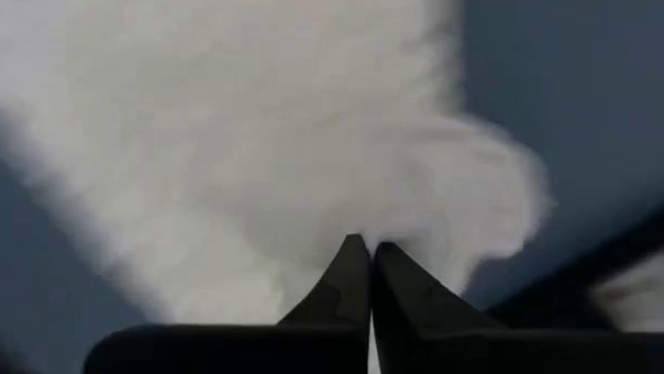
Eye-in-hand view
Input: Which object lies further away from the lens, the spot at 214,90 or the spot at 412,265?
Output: The spot at 214,90
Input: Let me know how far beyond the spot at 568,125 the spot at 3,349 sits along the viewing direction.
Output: 0.139 m
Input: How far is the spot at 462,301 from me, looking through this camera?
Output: 0.067 m
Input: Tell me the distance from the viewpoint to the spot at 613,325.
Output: 0.195 m
